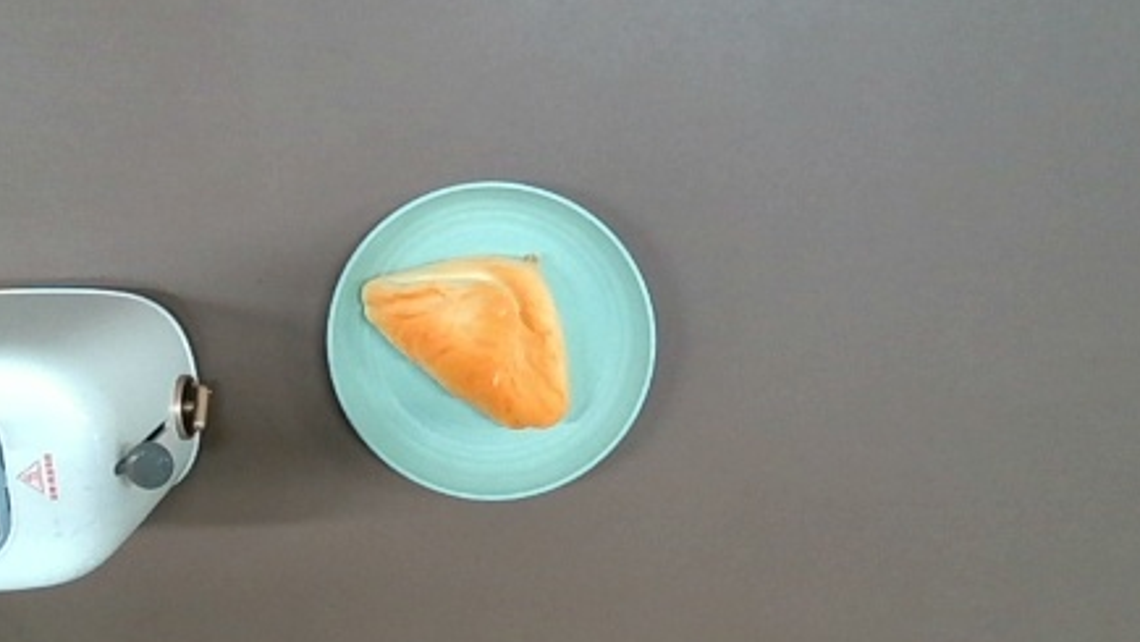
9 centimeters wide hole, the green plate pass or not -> no
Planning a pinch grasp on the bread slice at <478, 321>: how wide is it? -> Around 9.1 centimeters, I'd say.
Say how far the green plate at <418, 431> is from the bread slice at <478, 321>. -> That's roughly 9.9 centimeters.
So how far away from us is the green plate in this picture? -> 64.6 centimeters.
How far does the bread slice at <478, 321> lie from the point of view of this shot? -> Its depth is about 58.8 centimeters.
